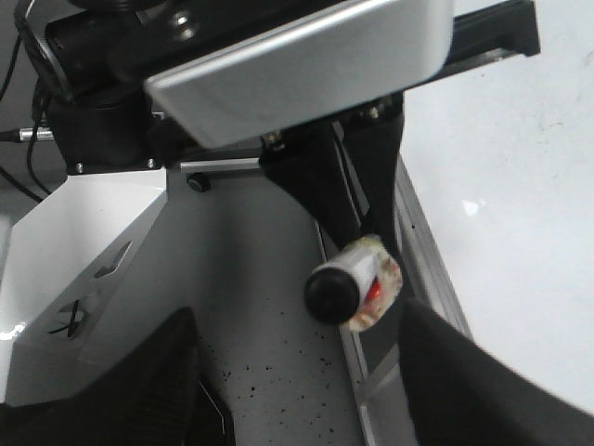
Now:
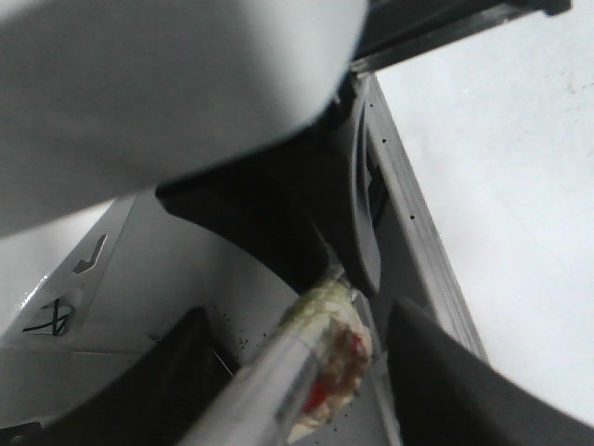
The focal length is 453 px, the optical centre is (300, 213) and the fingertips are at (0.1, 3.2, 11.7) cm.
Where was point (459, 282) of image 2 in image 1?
[451, 279]
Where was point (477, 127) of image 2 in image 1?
[468, 155]
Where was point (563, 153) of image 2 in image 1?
[535, 176]
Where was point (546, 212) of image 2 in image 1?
[521, 221]
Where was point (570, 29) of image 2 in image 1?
[541, 82]
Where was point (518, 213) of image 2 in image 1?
[499, 222]
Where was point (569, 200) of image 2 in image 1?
[539, 211]
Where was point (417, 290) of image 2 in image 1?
[417, 286]
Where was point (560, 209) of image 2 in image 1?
[532, 219]
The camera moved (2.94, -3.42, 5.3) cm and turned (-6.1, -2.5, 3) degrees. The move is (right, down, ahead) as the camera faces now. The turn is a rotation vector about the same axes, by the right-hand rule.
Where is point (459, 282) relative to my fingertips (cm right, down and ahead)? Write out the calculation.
In image 1: (451, 279)
Lens distortion: small
Corrected for the turn = (451, 279) rotated by (6.1, 2.5, -3) degrees = (474, 222)
Disparity in y = 222 − 282 = -60 px
Pixels from centre = 222 − 213 = 9 px
Depth = (focal length × move down − pixels from centre × move ahead) / disparity = (453 × (-3.42) − 9 × 5.3) / (-60) = (-1549.26 − 47.7) / (-60) = -1596.96 / (-60) = 26.6 cm
Right of the camera = (x − centre x) × depth / focal length = (459 − 300) × 26.6 / 453 = 9.3 cm
Down from the camera = (y − centre y) × depth / focal length = (282 − 213) × 26.6 / 453 = 4.1 cm
From the fingertips = (right, down, depth) − fingertips = (9.3, 4.1, 26.6) − (0.1, 3.2, 11.7) = (9.2, 0.9, 14.9) cm
Is that point where the fingertips would close? no
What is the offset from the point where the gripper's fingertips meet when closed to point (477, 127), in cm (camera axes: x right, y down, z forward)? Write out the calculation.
In image 1: (468, 155)
Lens distortion: small
Corrected for the turn = (468, 155) rotated by (6.1, 2.5, -3) degrees = (490, 94)
Disparity in y = 94 − 127 = -33 px
Pixels from centre = 94 − 213 = -119 px
Depth = (focal length × move down − pixels from centre × move ahead) / disparity = (453 × (-3.42) − (-119) × 5.3) / (-33) = (-1549.26 − (-630.7)) / (-33) = -918.56 / (-33) = 27.8 cm
Right of the camera ≈ 10.7 cm
Down from the camera ≈ -5.2 cm
From the fingertips = (right, down, depth) − fingertips = (10.7, -5.2, 27.8) − (0.1, 3.2, 11.7) = (10.6, -8.4, 16.1) cm
Is that point where the fingertips would close? no
